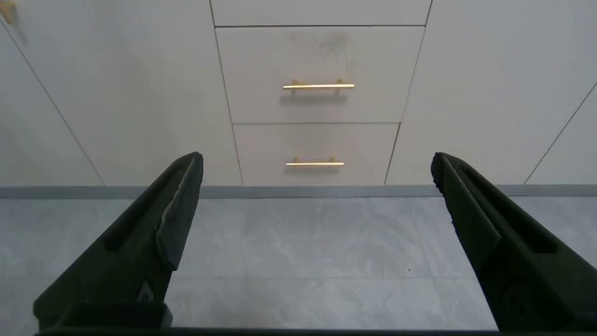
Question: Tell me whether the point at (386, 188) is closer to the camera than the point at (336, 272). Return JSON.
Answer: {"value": false}

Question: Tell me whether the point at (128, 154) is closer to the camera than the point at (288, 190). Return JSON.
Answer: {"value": true}

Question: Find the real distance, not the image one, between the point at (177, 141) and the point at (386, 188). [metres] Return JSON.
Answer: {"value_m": 0.622}

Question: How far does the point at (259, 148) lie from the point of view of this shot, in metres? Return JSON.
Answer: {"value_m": 0.766}

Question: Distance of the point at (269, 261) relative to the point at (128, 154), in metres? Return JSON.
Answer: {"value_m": 0.458}

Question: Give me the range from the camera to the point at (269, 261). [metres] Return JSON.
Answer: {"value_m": 0.804}

